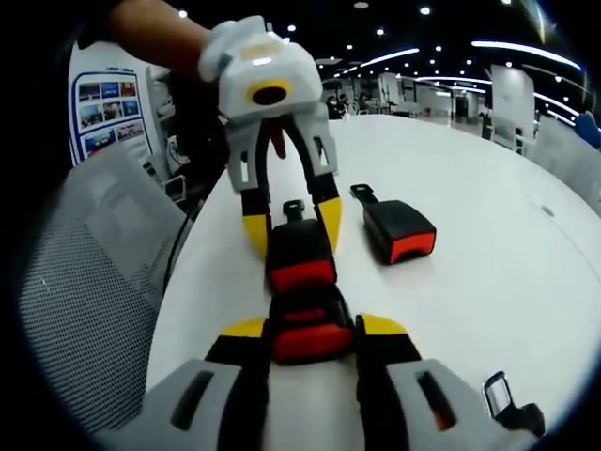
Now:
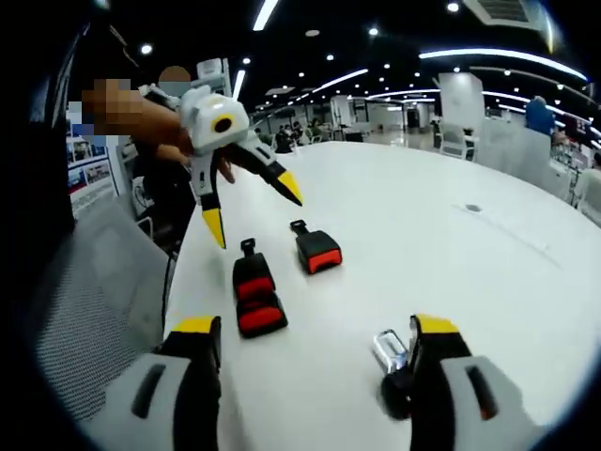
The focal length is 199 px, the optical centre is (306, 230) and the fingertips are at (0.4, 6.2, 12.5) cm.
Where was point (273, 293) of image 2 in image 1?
[335, 287]
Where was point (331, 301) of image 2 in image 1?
[421, 309]
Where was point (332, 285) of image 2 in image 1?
[419, 284]
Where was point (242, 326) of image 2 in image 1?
[289, 345]
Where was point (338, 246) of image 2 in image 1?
[433, 228]
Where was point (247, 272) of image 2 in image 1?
[295, 250]
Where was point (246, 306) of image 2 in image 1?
[293, 315]
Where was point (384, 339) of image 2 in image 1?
[494, 387]
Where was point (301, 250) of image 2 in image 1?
[378, 227]
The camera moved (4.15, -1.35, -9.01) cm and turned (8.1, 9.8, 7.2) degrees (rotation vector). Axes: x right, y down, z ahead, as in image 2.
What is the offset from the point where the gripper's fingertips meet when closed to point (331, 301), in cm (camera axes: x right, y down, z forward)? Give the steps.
In image 1: (421, 309)
Lens distortion: too large to triangulate
Depth ≈ 21.4 cm
Right of the camera ≈ 2.8 cm
Down from the camera ≈ 8.0 cm
Offset = (right, down, depth) − fingertips = (2.8, 8.0, 21.4) − (0.4, 6.2, 12.5) = (2.4, 1.8, 8.9) cm
Between the fingers? no
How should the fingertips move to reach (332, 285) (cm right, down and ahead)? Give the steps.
In image 1: (419, 284)
Lens distortion: too large to triangulate
Depth ≈ 23.6 cm
Right of the camera ≈ 3.2 cm
Down from the camera ≈ 6.7 cm
Offset = (right, down, depth) − fingertips = (3.2, 6.7, 23.6) − (0.4, 6.2, 12.5) = (2.8, 0.5, 11.1) cm
Between the fingers? no
